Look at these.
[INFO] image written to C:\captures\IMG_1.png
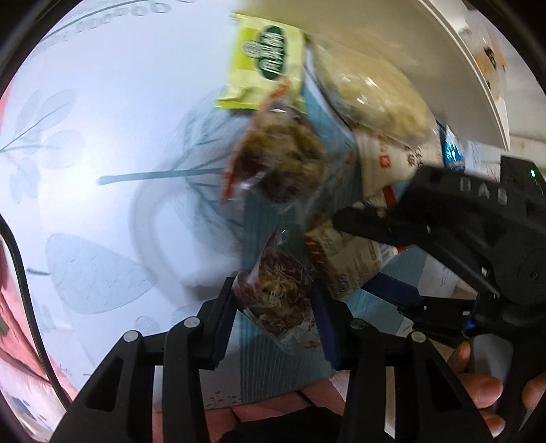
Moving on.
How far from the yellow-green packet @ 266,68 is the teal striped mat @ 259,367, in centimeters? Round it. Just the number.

22

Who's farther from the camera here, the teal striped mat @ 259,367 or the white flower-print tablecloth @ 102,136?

teal striped mat

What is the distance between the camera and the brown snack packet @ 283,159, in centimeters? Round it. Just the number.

8

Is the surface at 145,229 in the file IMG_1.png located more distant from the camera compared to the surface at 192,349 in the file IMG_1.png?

Yep

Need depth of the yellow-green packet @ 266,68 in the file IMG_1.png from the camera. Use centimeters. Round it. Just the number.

8

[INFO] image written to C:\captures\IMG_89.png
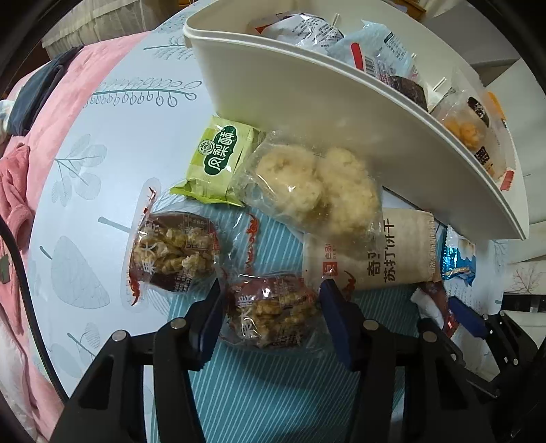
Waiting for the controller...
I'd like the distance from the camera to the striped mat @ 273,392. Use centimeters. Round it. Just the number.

12

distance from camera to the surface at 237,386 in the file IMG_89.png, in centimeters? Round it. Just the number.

12

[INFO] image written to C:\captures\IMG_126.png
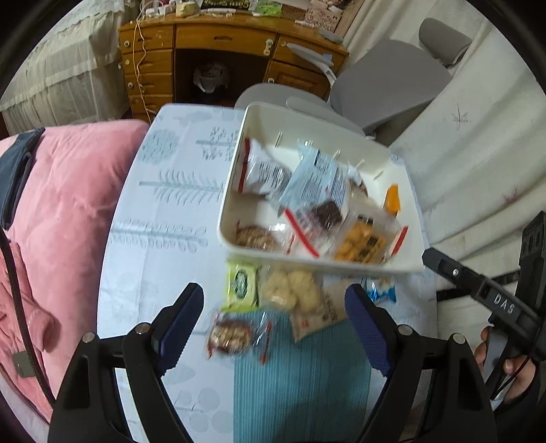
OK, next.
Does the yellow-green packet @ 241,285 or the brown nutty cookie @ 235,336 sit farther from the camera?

yellow-green packet

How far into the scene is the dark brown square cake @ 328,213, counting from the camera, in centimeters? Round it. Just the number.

31

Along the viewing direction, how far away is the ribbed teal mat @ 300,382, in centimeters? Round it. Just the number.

25

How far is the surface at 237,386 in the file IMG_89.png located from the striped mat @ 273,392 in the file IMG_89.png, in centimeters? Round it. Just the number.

3

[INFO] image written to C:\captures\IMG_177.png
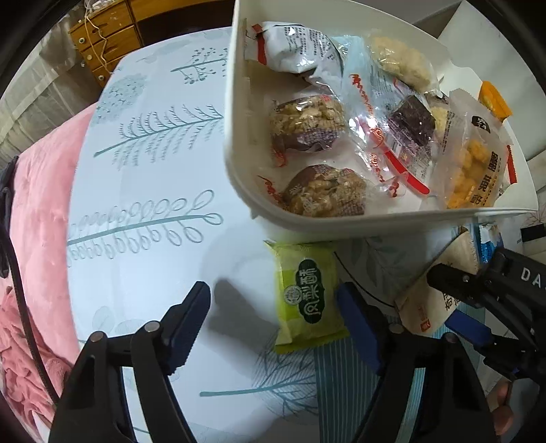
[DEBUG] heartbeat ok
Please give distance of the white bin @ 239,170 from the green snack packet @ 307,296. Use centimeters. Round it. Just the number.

9

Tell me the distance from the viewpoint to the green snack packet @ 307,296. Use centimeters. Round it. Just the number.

12

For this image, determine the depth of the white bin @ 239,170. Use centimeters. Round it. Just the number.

5

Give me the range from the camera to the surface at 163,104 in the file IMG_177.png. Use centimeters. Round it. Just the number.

16

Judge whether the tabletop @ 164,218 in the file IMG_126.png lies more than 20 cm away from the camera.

Yep

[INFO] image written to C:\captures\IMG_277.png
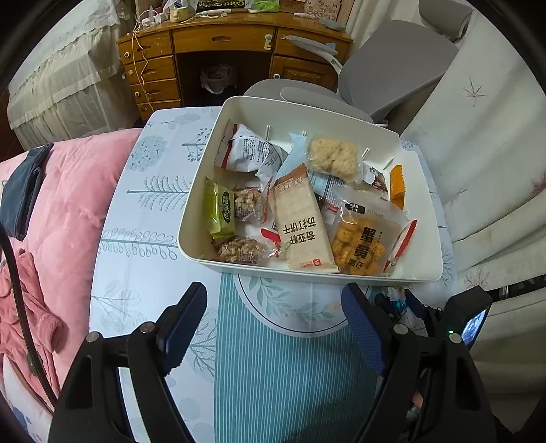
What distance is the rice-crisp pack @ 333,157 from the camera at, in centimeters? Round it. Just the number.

28

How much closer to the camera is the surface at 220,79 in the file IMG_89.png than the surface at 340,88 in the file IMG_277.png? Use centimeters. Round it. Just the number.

64

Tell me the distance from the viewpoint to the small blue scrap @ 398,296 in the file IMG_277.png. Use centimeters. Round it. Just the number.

26

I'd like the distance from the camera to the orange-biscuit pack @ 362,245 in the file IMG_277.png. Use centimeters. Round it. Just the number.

23

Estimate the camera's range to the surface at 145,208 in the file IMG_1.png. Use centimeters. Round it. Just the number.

10

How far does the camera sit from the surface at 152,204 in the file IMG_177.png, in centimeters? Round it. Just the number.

14

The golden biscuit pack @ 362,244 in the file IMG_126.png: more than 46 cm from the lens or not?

Nope

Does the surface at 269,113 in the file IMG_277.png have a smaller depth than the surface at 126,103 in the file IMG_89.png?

Nope

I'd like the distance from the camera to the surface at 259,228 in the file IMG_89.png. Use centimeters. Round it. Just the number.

14

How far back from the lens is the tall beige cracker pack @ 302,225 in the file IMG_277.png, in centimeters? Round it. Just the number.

25

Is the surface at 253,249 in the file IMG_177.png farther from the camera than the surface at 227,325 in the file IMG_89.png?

Yep

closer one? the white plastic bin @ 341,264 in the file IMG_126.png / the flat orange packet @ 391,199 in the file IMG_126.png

white plastic bin

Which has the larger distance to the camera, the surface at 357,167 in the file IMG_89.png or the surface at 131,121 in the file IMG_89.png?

surface at 131,121 in the file IMG_89.png

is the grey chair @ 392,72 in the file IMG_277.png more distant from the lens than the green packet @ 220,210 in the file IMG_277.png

Yep

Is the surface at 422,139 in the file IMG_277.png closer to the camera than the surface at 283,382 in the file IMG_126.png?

Nope

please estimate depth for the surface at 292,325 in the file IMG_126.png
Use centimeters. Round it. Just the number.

27

